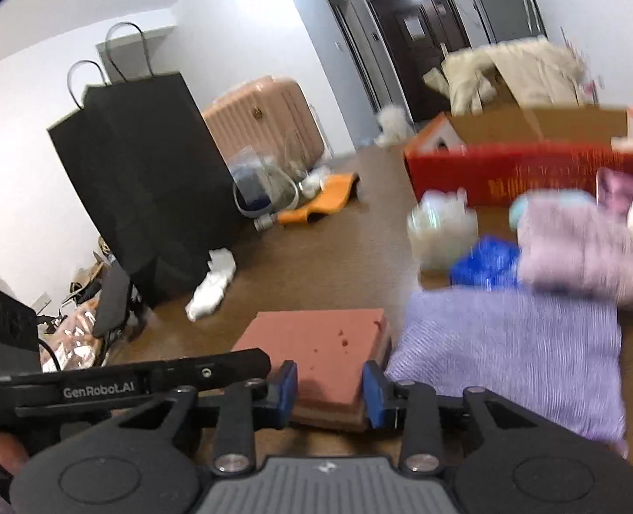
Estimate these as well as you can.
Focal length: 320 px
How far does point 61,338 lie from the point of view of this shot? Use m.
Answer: 0.446
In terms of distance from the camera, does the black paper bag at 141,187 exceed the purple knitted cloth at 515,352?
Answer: yes
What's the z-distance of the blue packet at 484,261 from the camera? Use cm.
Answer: 21.1
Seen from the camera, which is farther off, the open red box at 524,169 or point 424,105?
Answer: point 424,105
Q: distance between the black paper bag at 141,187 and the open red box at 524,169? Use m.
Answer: 0.437
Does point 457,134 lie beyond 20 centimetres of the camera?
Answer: yes
